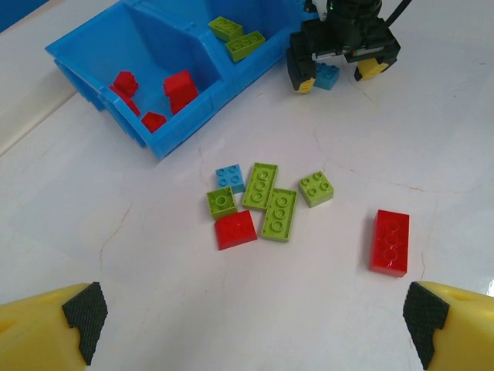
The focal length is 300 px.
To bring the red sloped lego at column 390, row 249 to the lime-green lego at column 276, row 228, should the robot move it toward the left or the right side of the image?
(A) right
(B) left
B

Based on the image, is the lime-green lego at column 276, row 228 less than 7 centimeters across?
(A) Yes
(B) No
A

